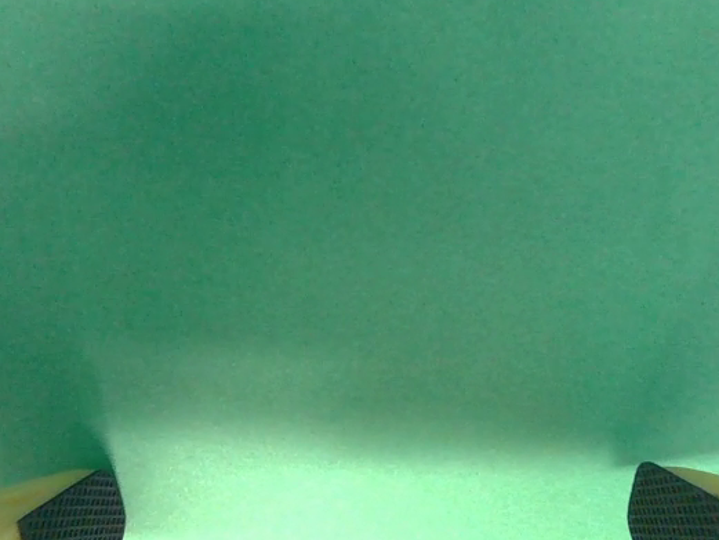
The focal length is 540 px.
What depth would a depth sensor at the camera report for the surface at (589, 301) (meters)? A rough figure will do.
0.09 m
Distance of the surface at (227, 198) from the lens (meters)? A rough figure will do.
0.08 m
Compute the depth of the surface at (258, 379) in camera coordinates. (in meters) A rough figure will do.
0.09 m
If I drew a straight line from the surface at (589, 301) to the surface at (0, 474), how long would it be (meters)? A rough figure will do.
0.10 m
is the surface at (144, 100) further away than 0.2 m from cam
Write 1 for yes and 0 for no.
0
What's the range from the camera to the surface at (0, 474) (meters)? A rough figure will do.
0.09 m
